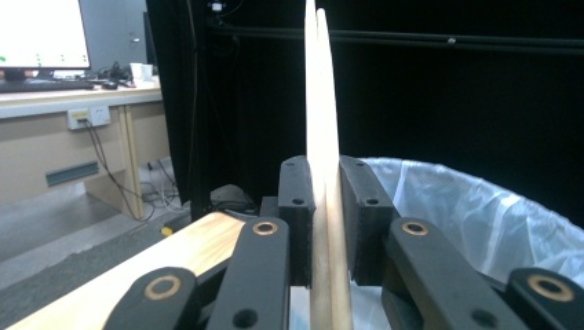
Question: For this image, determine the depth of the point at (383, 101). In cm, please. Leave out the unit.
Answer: 114.8

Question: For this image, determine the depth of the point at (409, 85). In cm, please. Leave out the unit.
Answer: 108.0

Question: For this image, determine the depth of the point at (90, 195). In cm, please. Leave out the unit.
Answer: 195.8

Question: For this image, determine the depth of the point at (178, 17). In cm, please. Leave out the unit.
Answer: 130.7

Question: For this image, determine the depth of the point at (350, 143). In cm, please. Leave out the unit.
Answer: 128.2

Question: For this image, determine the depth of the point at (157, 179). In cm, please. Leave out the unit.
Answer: 222.6

